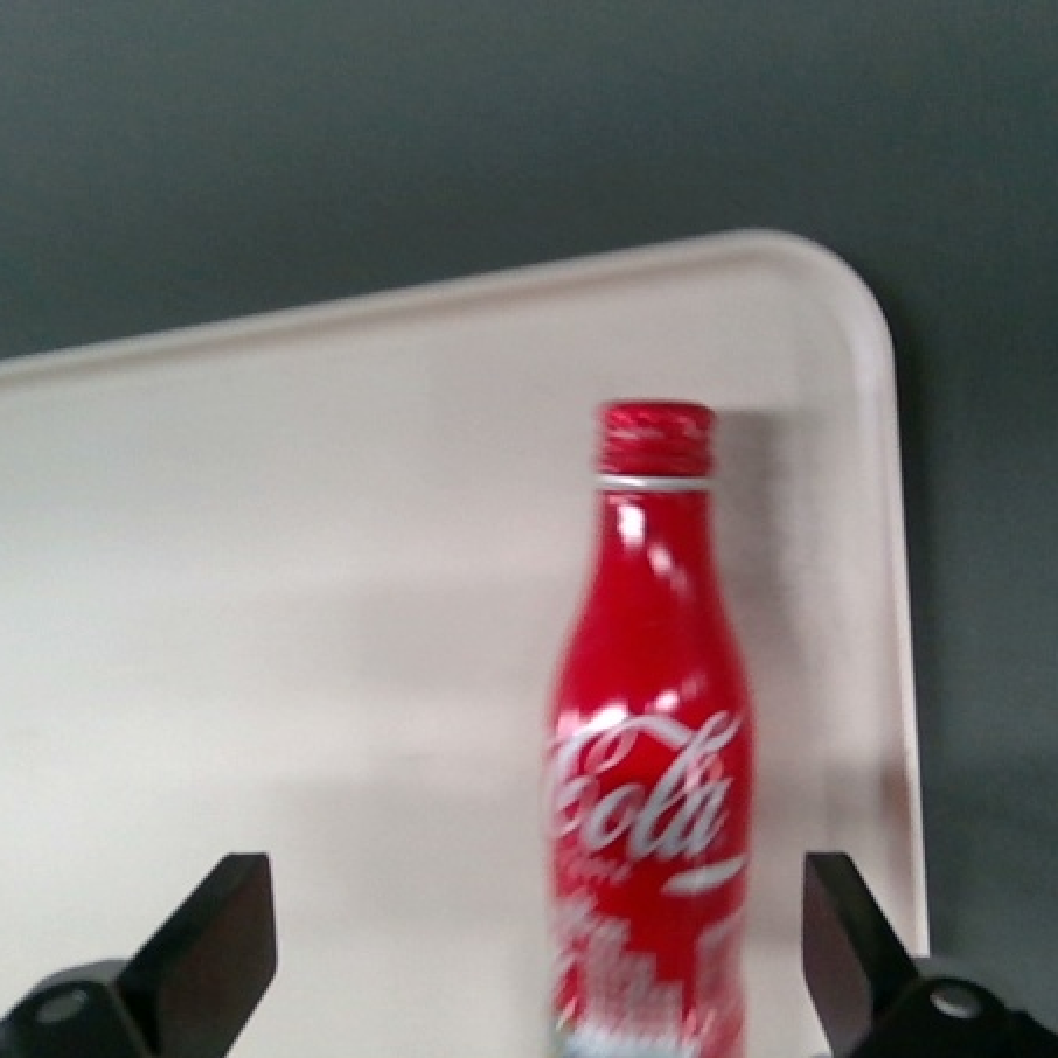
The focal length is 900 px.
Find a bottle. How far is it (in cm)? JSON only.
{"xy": [650, 746], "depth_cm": 21.3}
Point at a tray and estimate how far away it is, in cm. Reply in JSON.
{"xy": [188, 596], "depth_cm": 30.9}
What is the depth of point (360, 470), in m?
0.29
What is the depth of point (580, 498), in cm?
26.6
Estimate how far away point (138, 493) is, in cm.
31.1
